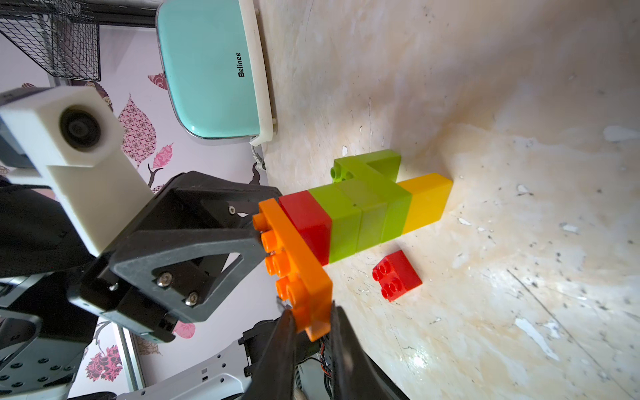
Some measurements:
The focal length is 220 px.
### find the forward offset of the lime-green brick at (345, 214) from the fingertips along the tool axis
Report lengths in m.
0.044

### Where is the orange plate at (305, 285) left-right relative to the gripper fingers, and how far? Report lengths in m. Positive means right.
-0.003

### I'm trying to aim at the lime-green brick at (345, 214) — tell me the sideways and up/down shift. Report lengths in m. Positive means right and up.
(0.017, 0.022)

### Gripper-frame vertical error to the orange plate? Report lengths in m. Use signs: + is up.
0.019

